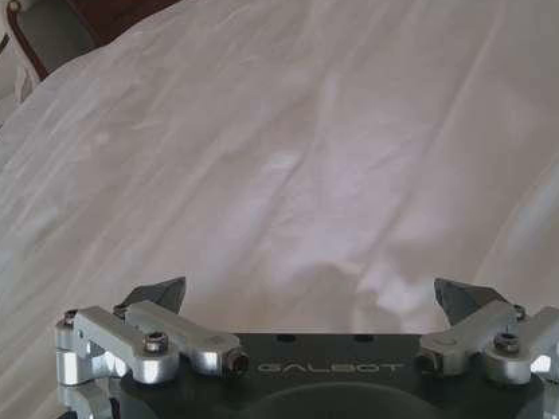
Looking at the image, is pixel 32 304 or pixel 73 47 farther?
pixel 73 47

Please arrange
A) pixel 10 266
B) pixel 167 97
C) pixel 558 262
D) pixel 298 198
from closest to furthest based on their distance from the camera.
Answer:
pixel 558 262 < pixel 298 198 < pixel 10 266 < pixel 167 97

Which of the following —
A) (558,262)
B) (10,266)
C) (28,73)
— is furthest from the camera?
(28,73)

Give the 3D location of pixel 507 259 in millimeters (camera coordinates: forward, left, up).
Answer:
(264, -114, -25)

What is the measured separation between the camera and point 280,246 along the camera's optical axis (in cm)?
40.8

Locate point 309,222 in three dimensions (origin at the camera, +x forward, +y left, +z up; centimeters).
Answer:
(40.7, -2.3, -0.9)

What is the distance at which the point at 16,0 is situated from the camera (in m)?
2.548

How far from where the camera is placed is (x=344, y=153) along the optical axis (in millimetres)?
436

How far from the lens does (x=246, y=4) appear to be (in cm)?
92.6

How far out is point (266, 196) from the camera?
0.455 meters

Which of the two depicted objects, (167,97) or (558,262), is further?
(167,97)

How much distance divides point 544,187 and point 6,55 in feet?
12.339

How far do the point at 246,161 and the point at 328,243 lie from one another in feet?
0.520

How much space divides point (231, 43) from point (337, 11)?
0.721 ft

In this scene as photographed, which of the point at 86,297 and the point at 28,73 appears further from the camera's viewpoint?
the point at 28,73

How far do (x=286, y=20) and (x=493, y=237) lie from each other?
21.06 inches

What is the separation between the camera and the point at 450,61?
0.442 meters

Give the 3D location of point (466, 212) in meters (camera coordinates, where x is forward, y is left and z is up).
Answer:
(0.325, -0.116, -0.002)

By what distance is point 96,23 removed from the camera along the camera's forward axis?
2.876 m

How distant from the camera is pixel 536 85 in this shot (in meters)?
0.366

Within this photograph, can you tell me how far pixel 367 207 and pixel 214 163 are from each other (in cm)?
20.8

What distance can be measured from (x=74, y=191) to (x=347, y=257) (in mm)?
470

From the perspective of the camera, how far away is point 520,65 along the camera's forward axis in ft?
1.277
